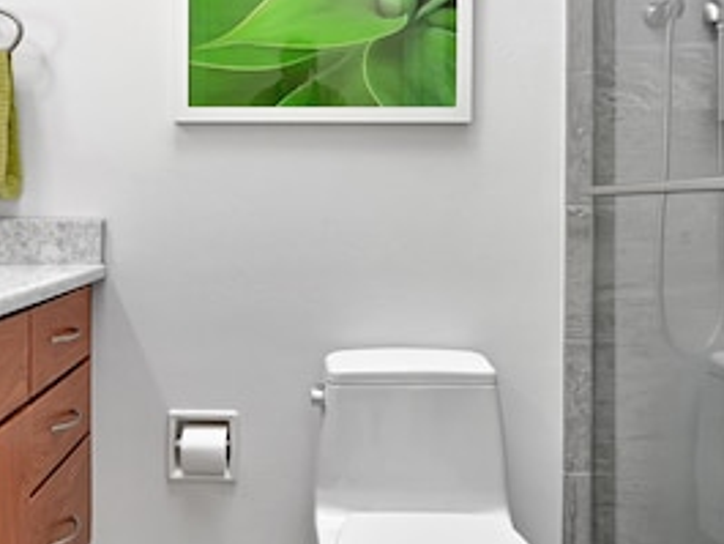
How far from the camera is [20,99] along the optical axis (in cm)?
181

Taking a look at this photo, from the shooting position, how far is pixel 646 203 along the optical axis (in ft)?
5.54

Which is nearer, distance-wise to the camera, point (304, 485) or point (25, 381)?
point (25, 381)

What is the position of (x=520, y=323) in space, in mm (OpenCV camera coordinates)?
(351, 112, 1932)

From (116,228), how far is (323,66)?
1.98 ft

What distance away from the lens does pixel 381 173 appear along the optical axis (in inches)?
73.9

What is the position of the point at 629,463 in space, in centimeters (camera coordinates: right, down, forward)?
(55, 39, 181)

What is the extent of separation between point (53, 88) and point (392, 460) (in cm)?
112

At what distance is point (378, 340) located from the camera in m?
1.90

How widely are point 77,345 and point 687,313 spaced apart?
1.20m

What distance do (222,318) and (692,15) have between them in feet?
3.73

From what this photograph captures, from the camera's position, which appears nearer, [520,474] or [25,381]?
[25,381]

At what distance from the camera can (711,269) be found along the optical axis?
1480mm

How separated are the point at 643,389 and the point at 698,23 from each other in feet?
2.37

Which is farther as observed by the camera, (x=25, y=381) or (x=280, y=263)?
(x=280, y=263)

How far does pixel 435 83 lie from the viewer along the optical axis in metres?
1.85

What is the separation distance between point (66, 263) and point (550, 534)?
1.26 meters

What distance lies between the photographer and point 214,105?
1821 mm

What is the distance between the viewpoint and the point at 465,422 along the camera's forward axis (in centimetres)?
175

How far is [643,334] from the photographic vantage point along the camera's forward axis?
1.73 metres

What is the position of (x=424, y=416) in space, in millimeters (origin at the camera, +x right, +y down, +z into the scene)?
(121, 293, 1747)
